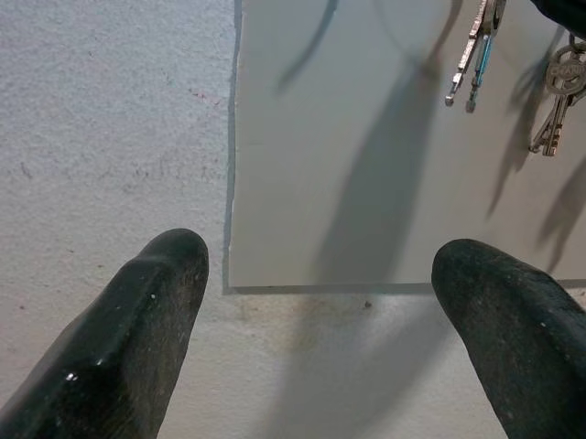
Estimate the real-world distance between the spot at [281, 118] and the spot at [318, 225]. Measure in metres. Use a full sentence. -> The actual distance between the spot at [281, 118] and the spot at [318, 225] is close to 0.06 m.
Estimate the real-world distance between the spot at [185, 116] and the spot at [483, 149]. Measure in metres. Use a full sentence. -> The actual distance between the spot at [185, 116] and the spot at [483, 149] is close to 0.16 m.
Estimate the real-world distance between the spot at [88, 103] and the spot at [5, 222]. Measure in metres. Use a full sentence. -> The actual distance between the spot at [88, 103] and the spot at [5, 222] is close to 0.07 m.
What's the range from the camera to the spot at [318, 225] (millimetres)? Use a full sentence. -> In camera coordinates, the spot at [318, 225] has a depth of 209 mm.
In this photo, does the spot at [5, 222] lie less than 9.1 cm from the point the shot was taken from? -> no
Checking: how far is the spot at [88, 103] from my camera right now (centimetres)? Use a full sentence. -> The estimated depth of the spot at [88, 103] from the camera is 17 cm.
